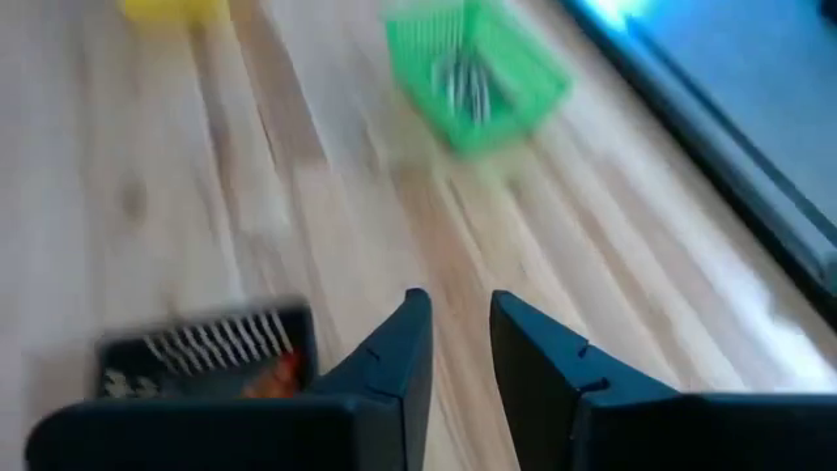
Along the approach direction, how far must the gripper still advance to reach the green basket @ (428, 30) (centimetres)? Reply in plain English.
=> 36.1 cm ahead.
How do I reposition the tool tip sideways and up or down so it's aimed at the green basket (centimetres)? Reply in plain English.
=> 1.0 cm to the left and 9.7 cm up.
